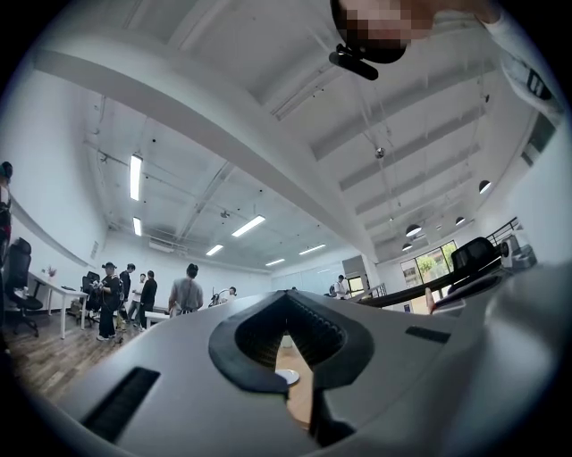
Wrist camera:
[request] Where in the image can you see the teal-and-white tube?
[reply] No teal-and-white tube in this image.
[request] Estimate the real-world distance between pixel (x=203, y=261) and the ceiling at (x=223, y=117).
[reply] 5.88 meters.
